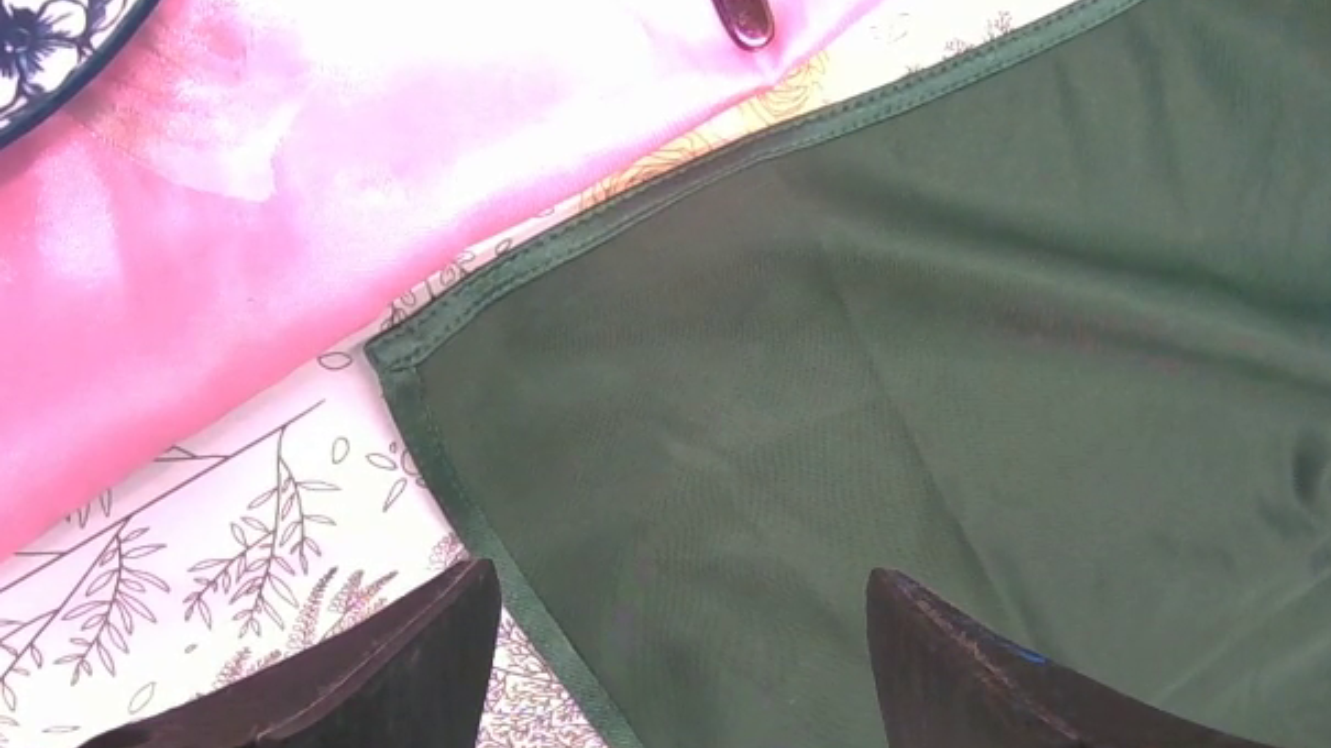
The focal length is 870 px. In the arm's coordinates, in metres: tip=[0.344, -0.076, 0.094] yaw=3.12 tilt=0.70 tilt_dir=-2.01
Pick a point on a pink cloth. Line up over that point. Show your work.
Pink cloth: pixel (331, 115)
Going straight down, the gripper lands at: (587, 481)
Error right in the image: about -0.052 m
Error up in the image: about 0.083 m
Image right, in the arm's axes = (cos(yaw), sin(yaw)) = (cos(3.12), sin(3.12)) = (-1.000, 0.022)
Image up, in the arm's axes = (-sin(yaw), cos(yaw)) = (-0.022, -1.000)
Move = error right * image right + error up * image up = -0.052 * (-1.000, 0.022) + 0.083 * (-0.022, -1.000) = (0.050, -0.084) m
New position = tip + move = (0.344, -0.076) + (0.050, -0.084) = (0.394, -0.160) m
Distance to move = sqrt(0.050^2 + (-0.084)^2) = 0.098 m
Already lined up (within 0.02 m)? 0.098 >= 0.02, so no
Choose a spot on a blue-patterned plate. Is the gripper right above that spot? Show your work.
Blue-patterned plate: pixel (75, 1)
Going straight down, the gripper lands at: (587, 481)
Error right in the image: about -0.091 m
Error up in the image: about 0.098 m
Image right, in the arm's axes = (cos(yaw), sin(yaw)) = (cos(3.12), sin(3.12)) = (-1.000, 0.022)
Image up, in the arm's axes = (-sin(yaw), cos(yaw)) = (-0.022, -1.000)
Move = error right * image right + error up * image up = -0.091 * (-1.000, 0.022) + 0.098 * (-0.022, -1.000) = (0.089, -0.100) m
New position = tip + move = (0.344, -0.076) + (0.089, -0.100) = (0.433, -0.176) m
Distance to move = sqrt(0.089^2 + (-0.100)^2) = 0.134 m
Lined up (within 0.02 m)? 0.134 >= 0.02, so no
